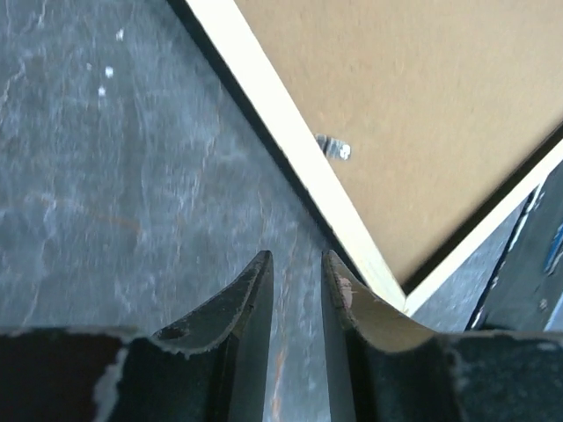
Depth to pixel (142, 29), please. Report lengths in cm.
14.0

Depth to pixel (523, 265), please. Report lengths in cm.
30.3

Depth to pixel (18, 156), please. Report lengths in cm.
13.5

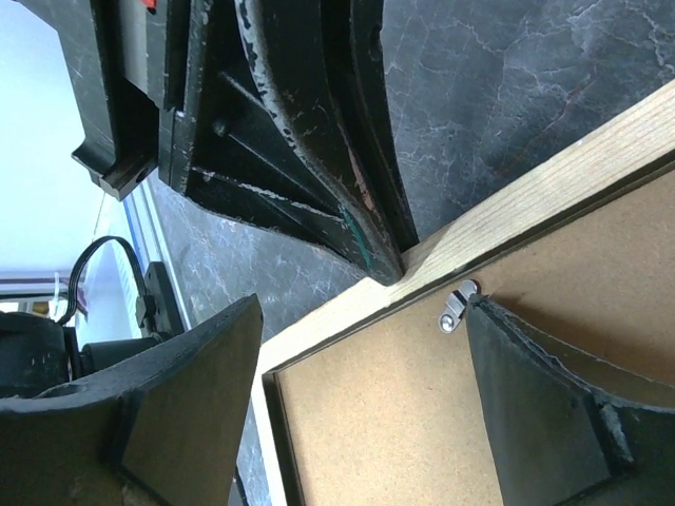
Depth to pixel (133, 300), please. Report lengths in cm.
48.2

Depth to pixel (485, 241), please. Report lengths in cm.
13.8

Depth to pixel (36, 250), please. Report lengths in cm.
63.2

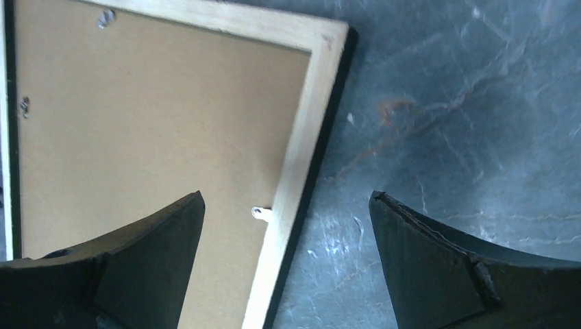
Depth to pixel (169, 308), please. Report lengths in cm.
10.7

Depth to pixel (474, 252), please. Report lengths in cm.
7.4

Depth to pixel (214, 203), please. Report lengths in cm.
21.7

